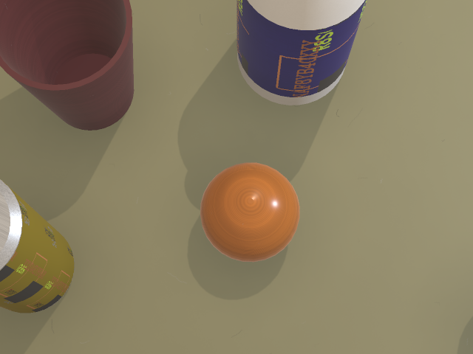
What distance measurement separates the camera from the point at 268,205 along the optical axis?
18.12 inches

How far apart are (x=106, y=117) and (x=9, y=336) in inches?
5.47

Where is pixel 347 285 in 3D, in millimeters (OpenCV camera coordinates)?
(65, 64, 504)

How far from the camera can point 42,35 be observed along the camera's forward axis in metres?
0.495

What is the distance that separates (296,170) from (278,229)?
0.067 m

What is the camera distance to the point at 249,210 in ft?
1.504

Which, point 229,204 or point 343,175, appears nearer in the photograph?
point 229,204

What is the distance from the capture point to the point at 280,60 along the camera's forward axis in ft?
1.528

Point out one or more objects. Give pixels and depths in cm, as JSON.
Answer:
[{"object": "cup", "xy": [72, 56], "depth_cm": 53.3}]

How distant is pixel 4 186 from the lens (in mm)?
384

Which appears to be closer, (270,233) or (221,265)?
(270,233)

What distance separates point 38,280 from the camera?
435 millimetres

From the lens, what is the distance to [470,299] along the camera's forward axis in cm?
50.2

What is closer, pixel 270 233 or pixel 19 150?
pixel 270 233

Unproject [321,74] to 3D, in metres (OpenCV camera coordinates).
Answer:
(0.048, -0.058, 0.489)

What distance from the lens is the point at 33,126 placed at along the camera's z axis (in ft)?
1.735

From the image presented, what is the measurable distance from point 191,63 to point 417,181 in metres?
0.157

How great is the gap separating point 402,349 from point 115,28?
0.246 m
